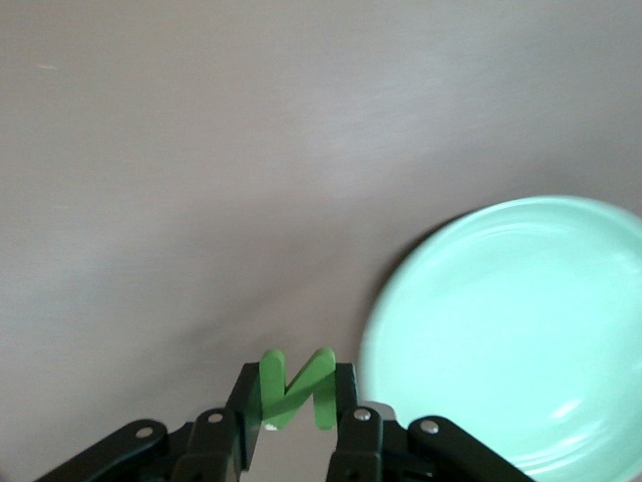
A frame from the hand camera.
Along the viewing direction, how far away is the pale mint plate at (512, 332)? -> 9.8 inches.
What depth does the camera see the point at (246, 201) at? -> 9.3 inches.
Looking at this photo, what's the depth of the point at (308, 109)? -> 9.0 inches.
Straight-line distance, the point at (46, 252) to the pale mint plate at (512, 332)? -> 11.8 inches.
